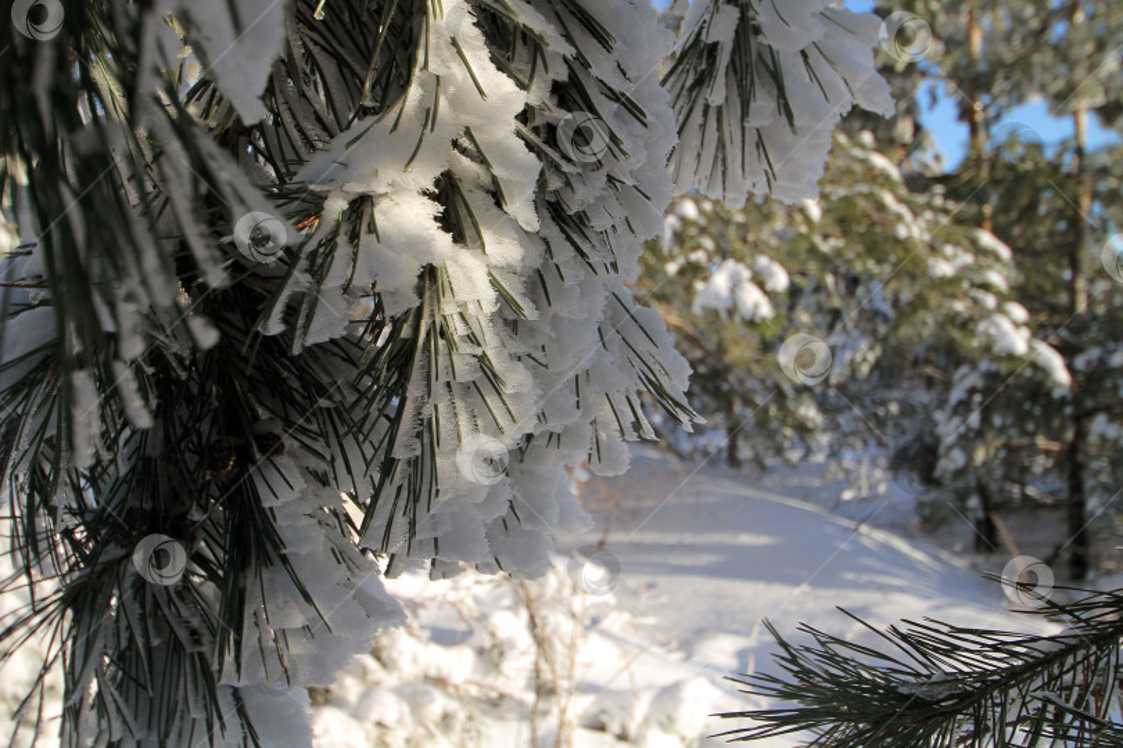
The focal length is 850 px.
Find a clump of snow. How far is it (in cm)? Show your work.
Pixel: (734, 292)
Opposite edges: (703, 284), (774, 308)
Size in pixels = sqrt((774 - 703)^2 + (308 - 284)^2) = 75 px
Actual size ≈ 41.5 cm
Distance from the camera = focal length * actual size / size in pixels = 850 * 41.5 / 75 = 470.3 cm
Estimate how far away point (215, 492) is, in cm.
163.6
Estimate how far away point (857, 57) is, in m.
1.84
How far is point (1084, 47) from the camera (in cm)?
595.6
